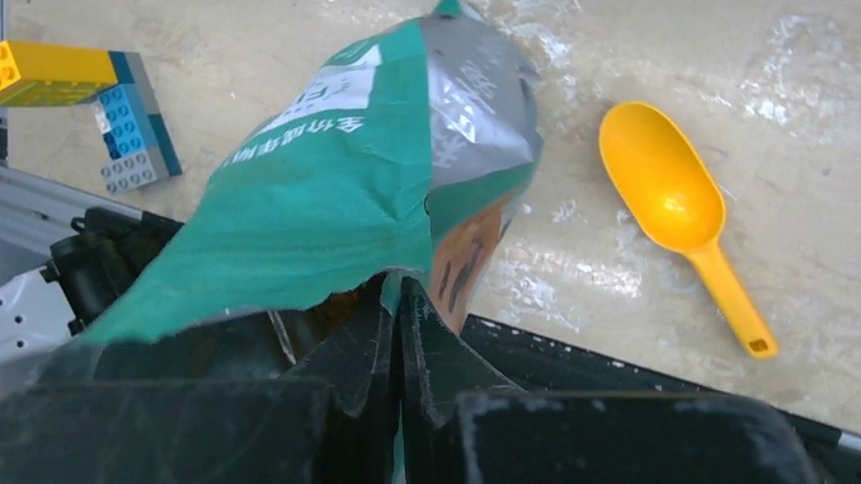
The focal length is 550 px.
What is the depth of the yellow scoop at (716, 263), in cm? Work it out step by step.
True size ≈ 22.7 cm
Opposite edges: (615, 108), (775, 354)
Size in the image = √((775 - 615)² + (354 - 108)²) = 293 px
Distance = focal length × true size / size in the image = 550 × 22.7 / 293 = 42.6 cm
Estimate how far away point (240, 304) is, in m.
0.109
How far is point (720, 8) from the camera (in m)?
0.397
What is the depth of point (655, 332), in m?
0.463
